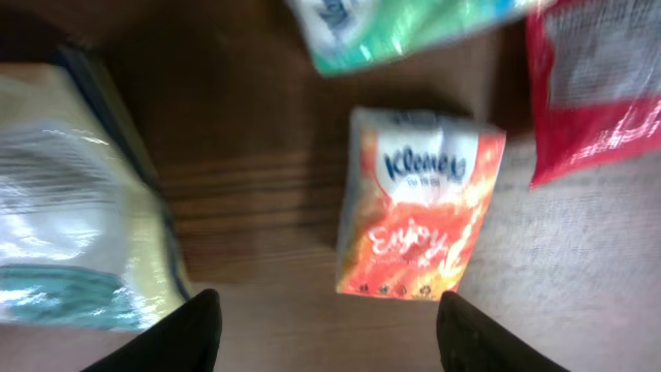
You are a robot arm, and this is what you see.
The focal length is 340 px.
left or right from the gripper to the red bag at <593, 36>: Right.
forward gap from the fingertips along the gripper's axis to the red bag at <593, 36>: 0.04 m.
